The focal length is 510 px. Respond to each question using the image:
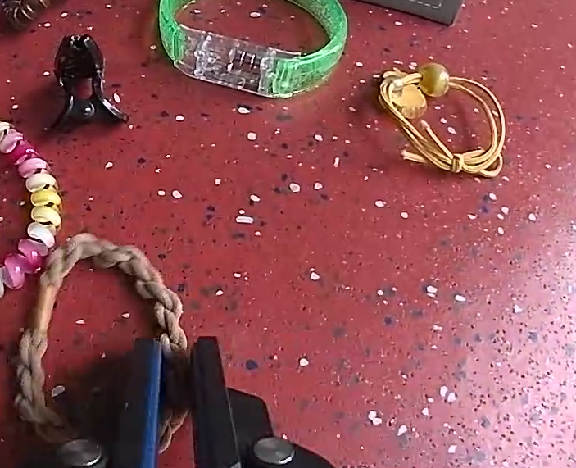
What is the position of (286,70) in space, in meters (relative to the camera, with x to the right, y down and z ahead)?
(0.001, -0.056, 0.168)

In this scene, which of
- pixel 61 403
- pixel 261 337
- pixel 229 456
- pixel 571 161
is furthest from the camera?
pixel 571 161

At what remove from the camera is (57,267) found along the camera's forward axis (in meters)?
0.127

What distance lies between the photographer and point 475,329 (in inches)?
5.90

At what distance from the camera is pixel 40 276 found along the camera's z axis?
0.130 meters

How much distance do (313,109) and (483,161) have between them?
0.065 meters

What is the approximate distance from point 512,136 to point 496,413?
113mm

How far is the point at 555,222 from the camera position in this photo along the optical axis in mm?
178

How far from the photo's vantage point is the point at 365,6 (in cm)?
22.0

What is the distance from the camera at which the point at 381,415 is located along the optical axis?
0.132m

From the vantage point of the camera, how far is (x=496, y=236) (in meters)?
0.168

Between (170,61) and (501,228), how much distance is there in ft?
0.447

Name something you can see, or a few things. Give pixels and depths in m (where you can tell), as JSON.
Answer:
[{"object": "brown braided bracelet", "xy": [95, 293]}, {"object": "yellow cord tie", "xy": [443, 116]}, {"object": "green bangle", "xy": [251, 30]}, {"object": "round red speckled table", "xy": [513, 325], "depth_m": 0.153}]

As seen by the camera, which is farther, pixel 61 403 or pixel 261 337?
pixel 261 337

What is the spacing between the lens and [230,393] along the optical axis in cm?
10.0

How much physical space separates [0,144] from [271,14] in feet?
0.413

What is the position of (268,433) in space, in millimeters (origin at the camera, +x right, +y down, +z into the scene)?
(-2, 37, 90)

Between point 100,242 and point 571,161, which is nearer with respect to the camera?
point 100,242
